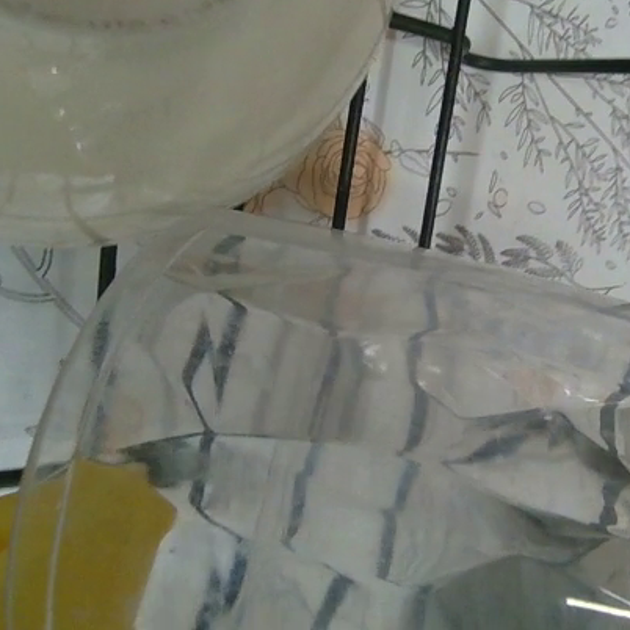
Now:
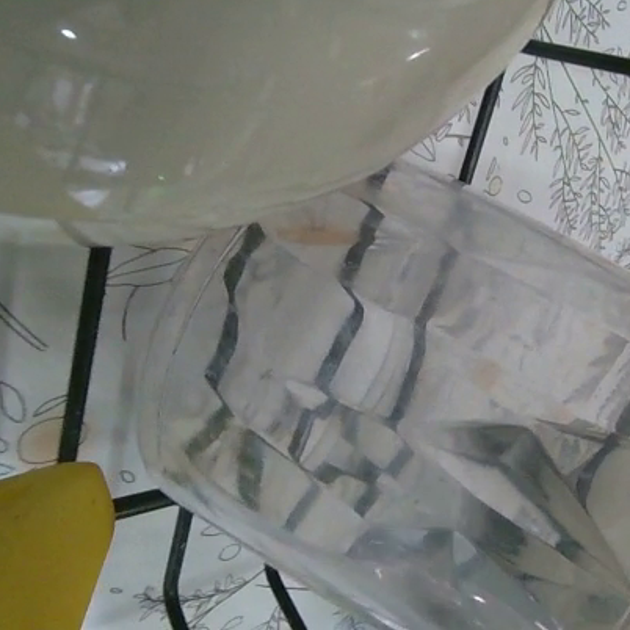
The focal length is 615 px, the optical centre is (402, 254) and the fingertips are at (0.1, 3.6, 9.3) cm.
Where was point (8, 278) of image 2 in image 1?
[64, 275]
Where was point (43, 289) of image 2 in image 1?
[89, 284]
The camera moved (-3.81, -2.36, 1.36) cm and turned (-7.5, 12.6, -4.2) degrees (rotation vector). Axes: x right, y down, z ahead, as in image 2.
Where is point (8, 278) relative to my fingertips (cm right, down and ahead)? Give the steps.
In image 1: (64, 275)
Lens distortion: small
With the camera's turn undone = (64, 275) rotated by (7.5, -12.6, 4.2) degrees = (-141, 156)
Parallax in x = -141 - 8 = -149 px
Pixels from centre = -141 - 402 = -543 px
Depth = (focal length * move right - pixels from centre * move ahead) / parallax = (615 * (-3.81) - (-543) * 1.36) / (-149) = (-2343.15 - (-738.48)) / (-149) = -1604.67 / (-149) = 10.8 cm
Right of the camera = (x - centre x) * depth / focal length = (8 - 402) * 10.8 / 615 = -6.9 cm
Down from the camera = (y - centre y) * depth / focal length = (278 - 254) * 10.8 / 615 = 0.4 cm
From the fingertips = (right, down, depth) - fingertips = (-6.9, 0.4, 10.8) - (0.1, 3.6, 9.3) = (-7.0, -3.2, 1.5) cm
Would the fingertips close on that exact spot? no
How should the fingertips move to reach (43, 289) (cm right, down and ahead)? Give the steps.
In image 1: (89, 284)
Lens distortion: small
With the camera's turn undone = (89, 284) rotated by (7.5, -12.6, 4.2) degrees = (-107, 169)
Parallax in x = -107 - 43 = -150 px
Pixels from centre = -107 - 402 = -509 px
Depth = (focal length * move right - pixels from centre * move ahead) / parallax = (615 * (-3.81) - (-509) * 1.36) / (-150) = (-2343.15 - (-692.24)) / (-150) = -1650.91 / (-150) = 11.0 cm
Right of the camera = (x - centre x) * depth / focal length = (43 - 402) * 11.0 / 615 = -6.4 cm
Down from the camera = (y - centre y) * depth / focal length = (289 - 254) * 11.0 / 615 = 0.6 cm
From the fingertips = (right, down, depth) - fingertips = (-6.4, 0.6, 11.0) - (0.1, 3.6, 9.3) = (-6.5, -3.0, 1.7) cm
Would the fingertips close on that exact spot? no
